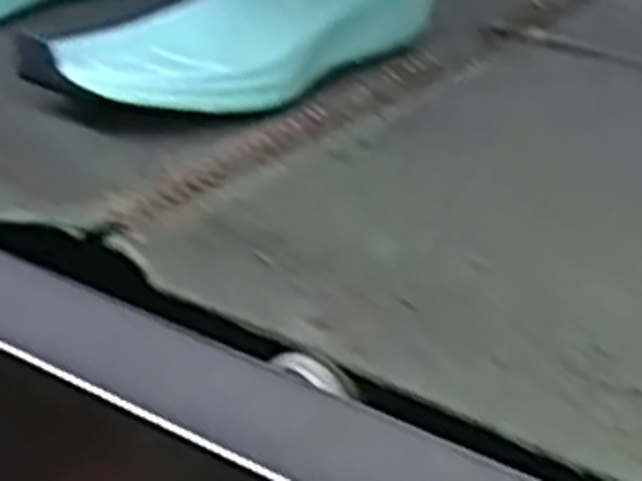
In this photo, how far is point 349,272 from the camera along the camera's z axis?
17.25 inches

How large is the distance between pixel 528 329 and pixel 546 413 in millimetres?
49

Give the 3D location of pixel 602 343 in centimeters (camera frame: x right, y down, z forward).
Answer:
(8.8, 3.2, 39.8)

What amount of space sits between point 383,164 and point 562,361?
16.4 cm

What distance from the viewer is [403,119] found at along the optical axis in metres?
0.565

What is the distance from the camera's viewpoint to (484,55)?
0.642m

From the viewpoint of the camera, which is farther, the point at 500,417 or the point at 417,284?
the point at 417,284

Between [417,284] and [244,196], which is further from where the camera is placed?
[244,196]

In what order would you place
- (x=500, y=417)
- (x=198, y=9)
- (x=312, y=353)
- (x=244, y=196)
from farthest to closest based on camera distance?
1. (x=198, y=9)
2. (x=244, y=196)
3. (x=312, y=353)
4. (x=500, y=417)

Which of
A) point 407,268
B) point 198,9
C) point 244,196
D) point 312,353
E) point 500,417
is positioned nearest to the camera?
point 500,417

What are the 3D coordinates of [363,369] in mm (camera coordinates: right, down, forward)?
(13, 39, 392)

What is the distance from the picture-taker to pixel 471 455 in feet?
1.147

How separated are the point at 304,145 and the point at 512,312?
6.04 inches

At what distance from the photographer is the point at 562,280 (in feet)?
1.442

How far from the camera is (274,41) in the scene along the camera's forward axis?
589mm

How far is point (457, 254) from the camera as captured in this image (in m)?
0.453

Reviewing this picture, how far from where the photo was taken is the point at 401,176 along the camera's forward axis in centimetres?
51.3

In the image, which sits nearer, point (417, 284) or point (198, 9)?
point (417, 284)

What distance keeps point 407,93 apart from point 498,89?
47 millimetres

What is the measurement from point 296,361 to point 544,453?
3.40 inches

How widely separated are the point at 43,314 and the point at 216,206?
3.30 inches

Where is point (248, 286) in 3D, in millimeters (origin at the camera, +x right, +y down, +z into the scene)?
(-24, 15, 429)

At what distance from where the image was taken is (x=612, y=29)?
688mm
